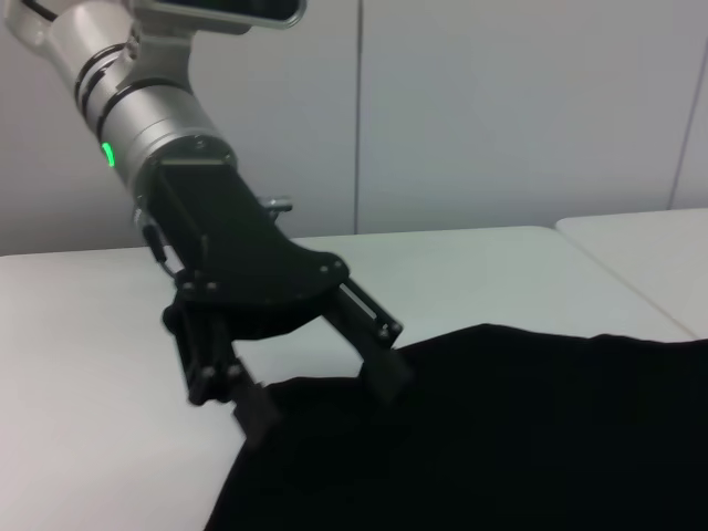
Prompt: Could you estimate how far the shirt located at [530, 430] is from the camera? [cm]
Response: 43.1 centimeters

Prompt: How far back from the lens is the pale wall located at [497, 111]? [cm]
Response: 73.9 centimeters

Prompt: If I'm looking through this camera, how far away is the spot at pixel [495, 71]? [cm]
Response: 71.8 centimeters

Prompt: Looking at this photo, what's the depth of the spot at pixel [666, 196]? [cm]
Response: 82.4 centimeters

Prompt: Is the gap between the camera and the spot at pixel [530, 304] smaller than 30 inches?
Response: yes

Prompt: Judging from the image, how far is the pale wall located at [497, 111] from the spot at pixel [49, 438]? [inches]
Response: 21.5 inches

